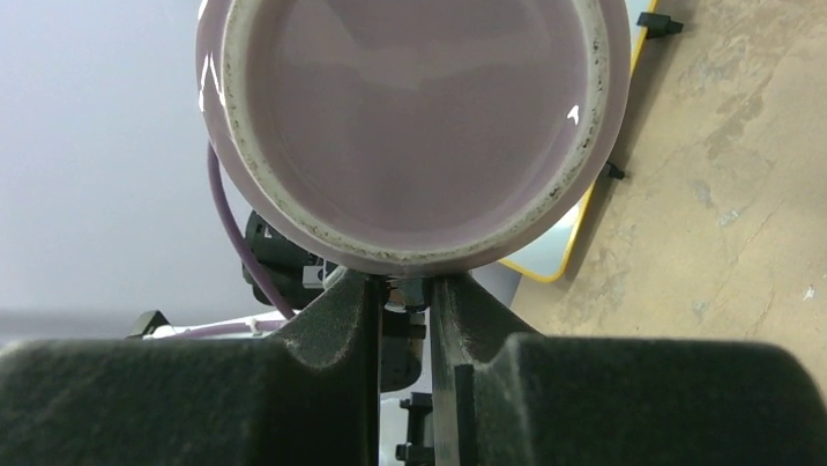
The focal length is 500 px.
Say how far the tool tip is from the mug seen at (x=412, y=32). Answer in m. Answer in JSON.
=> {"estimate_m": 0.074}
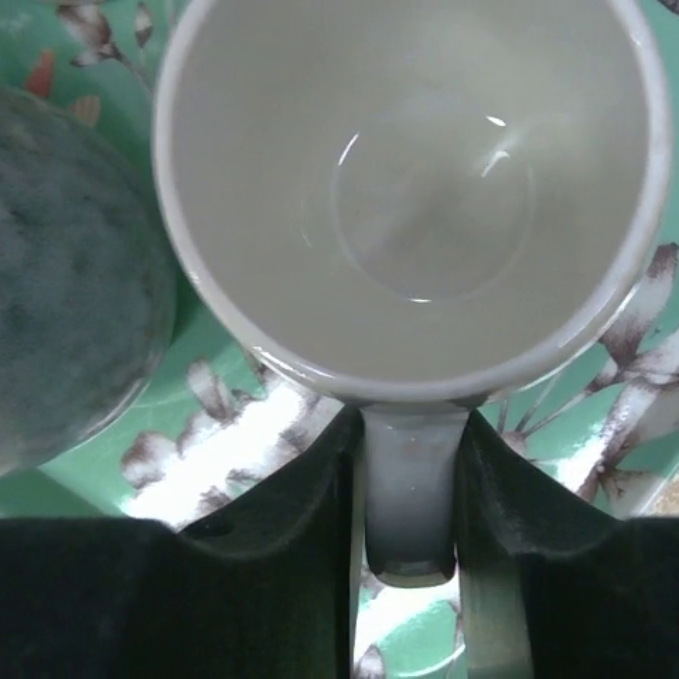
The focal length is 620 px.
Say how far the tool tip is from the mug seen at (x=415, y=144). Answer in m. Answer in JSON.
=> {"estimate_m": 0.064}
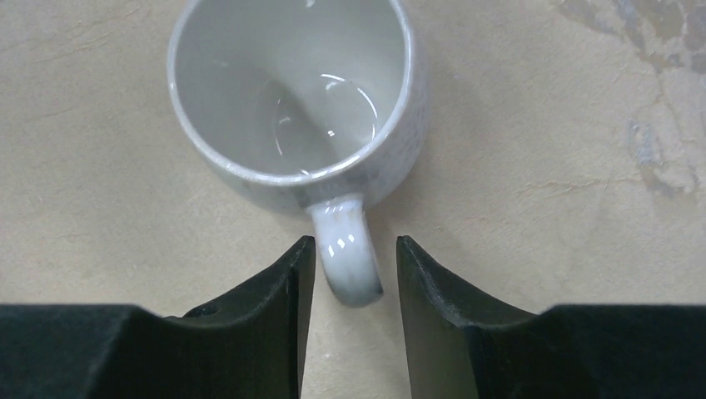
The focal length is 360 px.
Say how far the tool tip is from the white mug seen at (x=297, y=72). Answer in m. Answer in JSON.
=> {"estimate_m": 0.081}
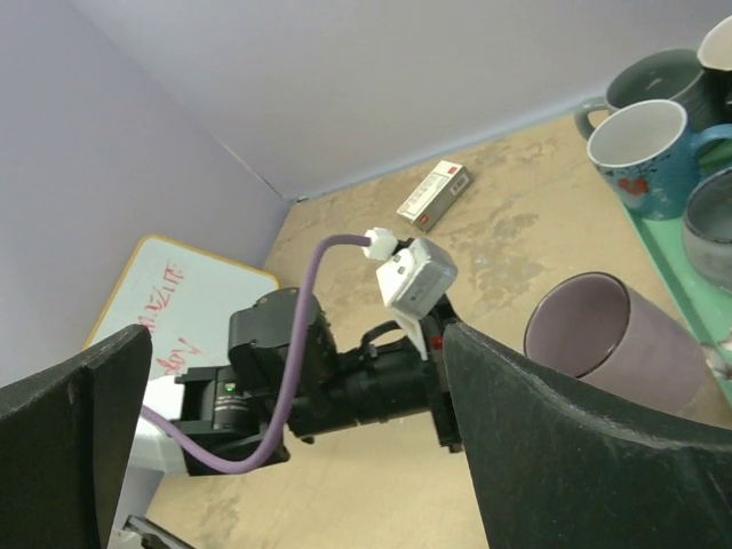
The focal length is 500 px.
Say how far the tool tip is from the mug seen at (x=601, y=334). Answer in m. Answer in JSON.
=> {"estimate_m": 0.328}
